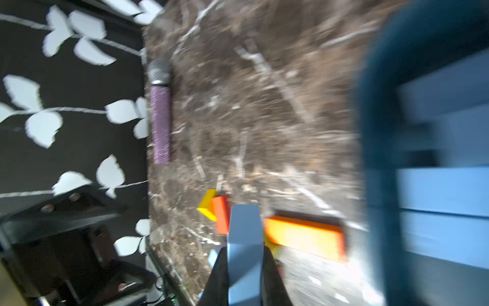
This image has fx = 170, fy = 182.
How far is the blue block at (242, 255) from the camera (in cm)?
7.1
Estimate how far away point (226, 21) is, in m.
0.28
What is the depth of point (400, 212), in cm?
12.9
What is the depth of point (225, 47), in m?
0.28
